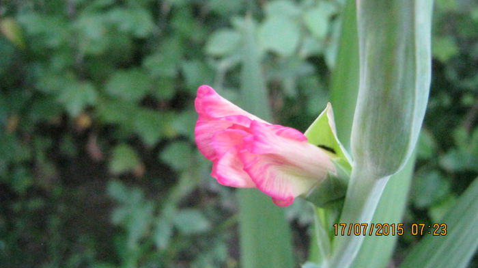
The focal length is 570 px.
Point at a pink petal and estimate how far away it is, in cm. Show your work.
Pixel: (283, 163)
Edge pixels: (244, 145), (321, 181)
Size in pixels = √((321 − 244)² + (181 − 145)²) = 85 px
Real size ≈ 3.4 cm
Distance from the camera = focal length × real size / size in pixels = 570 × 3.4 / 85 = 22.8 cm
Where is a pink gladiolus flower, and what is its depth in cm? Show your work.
Pixel: (256, 151)
Edge pixels: (196, 110), (316, 184)
Size in pixels = √((316 − 196)² + (184 − 110)²) = 141 px
Real size ≈ 5.7 cm
Distance from the camera = focal length × real size / size in pixels = 570 × 5.7 / 141 = 23.0 cm
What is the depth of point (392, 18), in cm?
17.5
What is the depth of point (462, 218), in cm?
26.5
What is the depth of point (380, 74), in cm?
18.5
